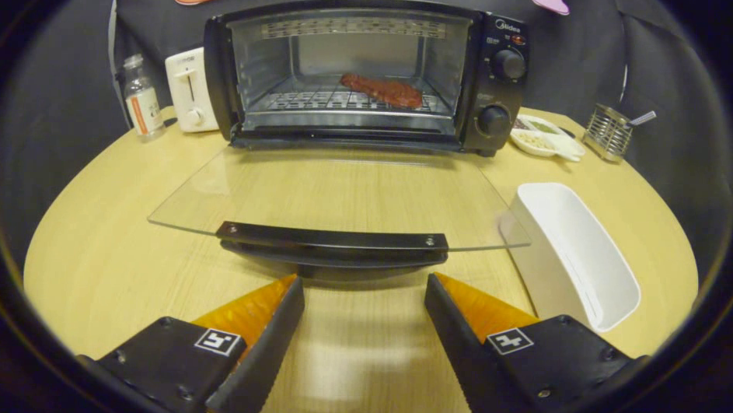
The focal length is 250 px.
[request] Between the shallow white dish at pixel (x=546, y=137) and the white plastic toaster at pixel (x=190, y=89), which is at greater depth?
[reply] shallow white dish
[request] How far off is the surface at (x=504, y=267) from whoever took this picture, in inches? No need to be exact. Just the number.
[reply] 6
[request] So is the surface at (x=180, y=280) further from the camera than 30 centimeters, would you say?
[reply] nope
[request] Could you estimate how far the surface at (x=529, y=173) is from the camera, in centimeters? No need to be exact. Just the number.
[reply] 27
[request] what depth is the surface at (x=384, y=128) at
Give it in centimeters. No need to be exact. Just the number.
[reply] 26
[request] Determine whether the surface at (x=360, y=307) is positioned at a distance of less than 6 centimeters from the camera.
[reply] nope
